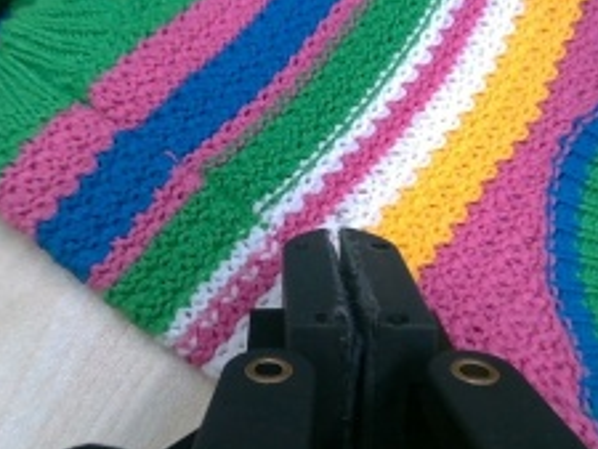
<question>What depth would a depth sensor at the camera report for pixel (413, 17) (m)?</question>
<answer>0.144</answer>
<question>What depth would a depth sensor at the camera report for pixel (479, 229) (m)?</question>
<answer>0.103</answer>
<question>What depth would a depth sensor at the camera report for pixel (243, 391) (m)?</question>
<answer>0.066</answer>
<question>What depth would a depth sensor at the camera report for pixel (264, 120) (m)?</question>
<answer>0.132</answer>
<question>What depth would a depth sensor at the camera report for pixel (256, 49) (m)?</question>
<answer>0.140</answer>
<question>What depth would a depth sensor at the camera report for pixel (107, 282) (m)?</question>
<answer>0.116</answer>
